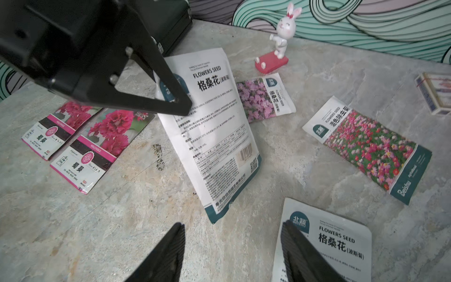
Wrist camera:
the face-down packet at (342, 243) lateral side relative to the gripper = Right
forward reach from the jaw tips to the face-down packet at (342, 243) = 0.069 m
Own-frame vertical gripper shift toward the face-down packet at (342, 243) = Down
